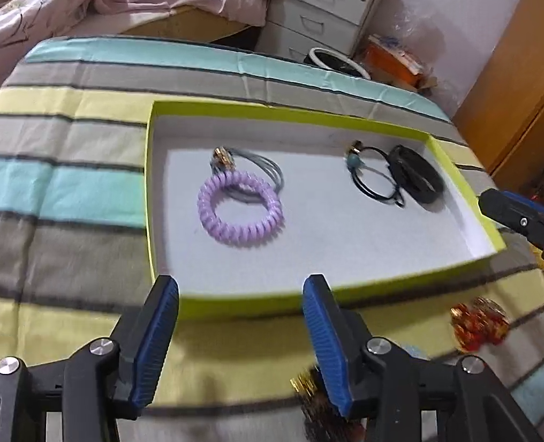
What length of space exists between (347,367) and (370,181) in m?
0.23

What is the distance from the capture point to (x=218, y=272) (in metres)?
0.18

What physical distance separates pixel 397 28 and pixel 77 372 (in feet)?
5.69

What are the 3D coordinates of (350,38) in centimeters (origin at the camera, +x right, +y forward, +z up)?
(32.2, 112.2, 70.4)

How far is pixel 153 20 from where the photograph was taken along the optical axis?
70.1 centimetres

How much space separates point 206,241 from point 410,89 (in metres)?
1.47

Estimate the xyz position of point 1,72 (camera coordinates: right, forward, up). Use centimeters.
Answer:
(-47.0, 38.5, 25.3)

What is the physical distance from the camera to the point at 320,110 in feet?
1.11

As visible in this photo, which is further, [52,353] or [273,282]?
[273,282]

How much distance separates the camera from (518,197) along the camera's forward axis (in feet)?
0.56

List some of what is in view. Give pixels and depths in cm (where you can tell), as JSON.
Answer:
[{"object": "teal bead", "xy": [354, 162], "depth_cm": 27.7}, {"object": "striped cloth", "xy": [33, 219], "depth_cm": 15.8}, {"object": "purple spiral hair tie", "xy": [240, 209]}, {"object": "black band", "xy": [417, 177]}, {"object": "charm", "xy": [222, 159], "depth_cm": 22.2}]

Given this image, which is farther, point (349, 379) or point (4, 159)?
point (4, 159)

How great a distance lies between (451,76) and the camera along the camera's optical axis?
1.42 metres

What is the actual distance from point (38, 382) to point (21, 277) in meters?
0.10

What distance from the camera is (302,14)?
3.676 ft

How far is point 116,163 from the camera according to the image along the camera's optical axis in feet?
0.68

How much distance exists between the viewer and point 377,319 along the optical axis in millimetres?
199

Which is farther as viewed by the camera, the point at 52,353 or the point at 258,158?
the point at 258,158
